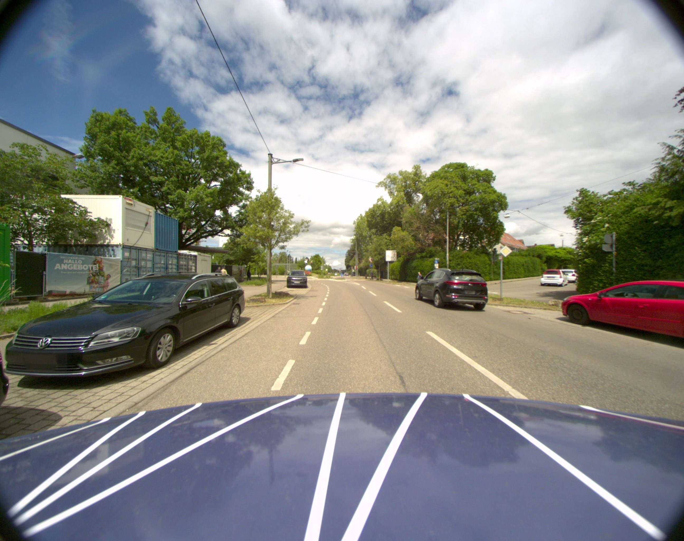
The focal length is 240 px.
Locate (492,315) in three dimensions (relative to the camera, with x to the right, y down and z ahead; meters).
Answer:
(5.38, 1.53, 8.65)

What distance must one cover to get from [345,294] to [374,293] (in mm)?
2290

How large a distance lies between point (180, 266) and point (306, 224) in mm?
12369

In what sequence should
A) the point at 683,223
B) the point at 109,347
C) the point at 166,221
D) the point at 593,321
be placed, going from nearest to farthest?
the point at 109,347, the point at 593,321, the point at 683,223, the point at 166,221

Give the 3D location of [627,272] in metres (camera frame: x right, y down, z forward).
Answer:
(11.16, -0.01, 9.44)

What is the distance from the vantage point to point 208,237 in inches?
1067

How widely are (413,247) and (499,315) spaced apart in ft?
87.7

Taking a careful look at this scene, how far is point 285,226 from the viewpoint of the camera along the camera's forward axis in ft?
40.8

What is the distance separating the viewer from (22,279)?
9.38 metres

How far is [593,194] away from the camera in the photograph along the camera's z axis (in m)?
12.5

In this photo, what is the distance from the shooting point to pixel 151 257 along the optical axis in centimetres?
1587

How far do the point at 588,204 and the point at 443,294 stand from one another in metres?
9.95

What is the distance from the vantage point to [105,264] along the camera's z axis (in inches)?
499

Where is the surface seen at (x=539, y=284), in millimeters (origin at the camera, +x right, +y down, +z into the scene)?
(20965, 1208, 25678)

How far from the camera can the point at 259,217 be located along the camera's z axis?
11.6 metres

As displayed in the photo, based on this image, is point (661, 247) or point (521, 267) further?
point (521, 267)

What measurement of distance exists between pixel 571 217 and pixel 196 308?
1644cm

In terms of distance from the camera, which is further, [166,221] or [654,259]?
[166,221]

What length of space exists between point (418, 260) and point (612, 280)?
2359 centimetres

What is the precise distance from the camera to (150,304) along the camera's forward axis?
5.34 m

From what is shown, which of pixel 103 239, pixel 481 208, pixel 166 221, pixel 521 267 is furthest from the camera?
pixel 521 267

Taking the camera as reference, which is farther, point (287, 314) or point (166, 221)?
point (166, 221)

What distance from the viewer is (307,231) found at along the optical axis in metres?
13.0
